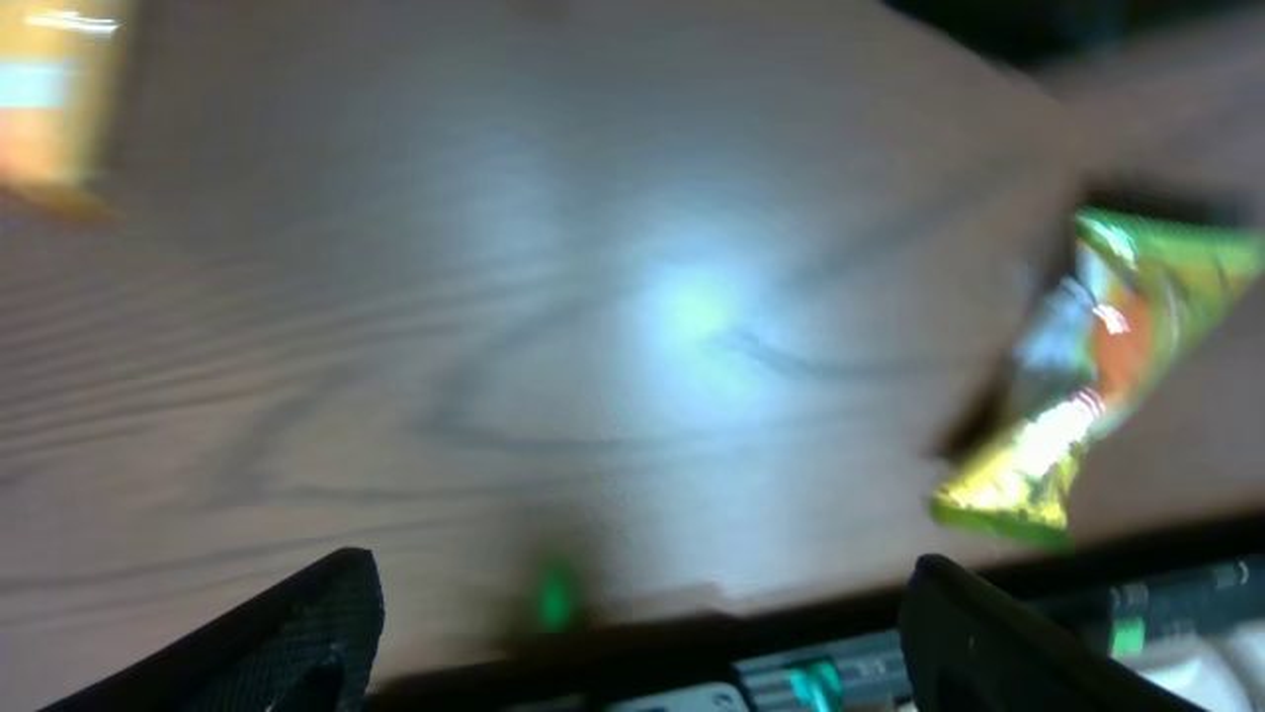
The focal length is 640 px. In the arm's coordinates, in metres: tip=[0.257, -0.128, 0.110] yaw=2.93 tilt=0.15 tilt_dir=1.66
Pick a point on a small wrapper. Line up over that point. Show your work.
Small wrapper: pixel (1167, 273)
Going straight down, the gripper lands at: (618, 240)
Offset right in the image ~ 0.172 m
Offset up in the image ~ -0.009 m
Image right, in the arm's axes = (cos(yaw), sin(yaw)) = (cos(2.93), sin(2.93)) = (-0.978, 0.210)
Image up, in the arm's axes = (-sin(yaw), cos(yaw)) = (-0.210, -0.978)
Move = offset right * image right + offset up * image up = 0.172 * (-0.978, 0.210) + (-0.009) * (-0.210, -0.978) = (-0.166, 0.045) m
Target = tip + move = (0.257, -0.128) + (-0.166, 0.045) = (0.091, -0.083) m
Length of the move = sqrt((-0.166)**2 + 0.045**2) = 0.172 m
Lined up before the move (within 0.02 m)? 0.172 >= 0.02, so no
